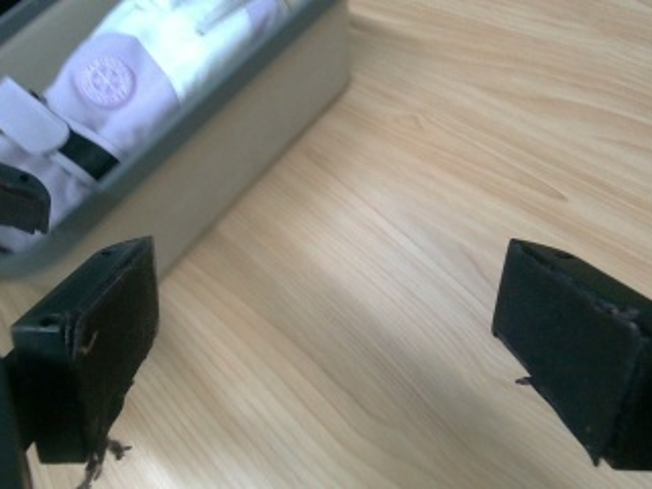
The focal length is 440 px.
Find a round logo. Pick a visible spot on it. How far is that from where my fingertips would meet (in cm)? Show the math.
Where the fingertips would meet: at (317, 269), depth: about 11.2 cm
Round logo: at (104, 78), depth: about 26.0 cm
Ahead = object depth - fingertip depth = 26.0 - 11.2 = 14.8 cm
Right of the fingertips: about -11.4 cm
Down from the fingertips: about -10.4 cm
Distance = sqrt(ahead^2 + right^2 + down^2) = sqrt(14.8^2 + (-11.4)^2 + (-10.4)^2) = 21.4 cm
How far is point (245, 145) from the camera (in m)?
0.259
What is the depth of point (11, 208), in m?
0.161
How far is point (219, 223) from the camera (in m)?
0.282
